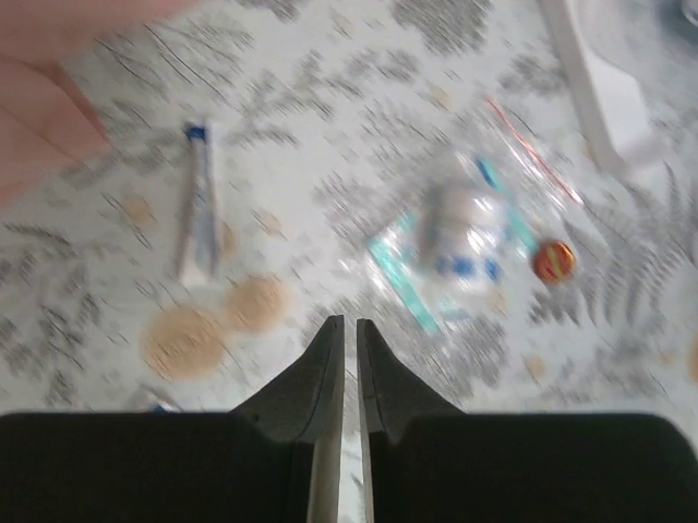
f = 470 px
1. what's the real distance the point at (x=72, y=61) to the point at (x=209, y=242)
Approximately 0.101 m
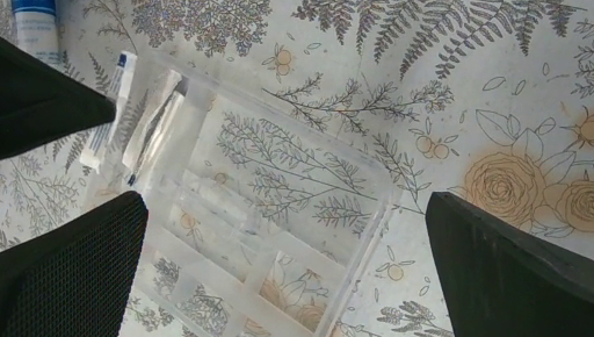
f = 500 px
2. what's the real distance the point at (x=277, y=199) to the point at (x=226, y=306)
Approximately 0.086 m
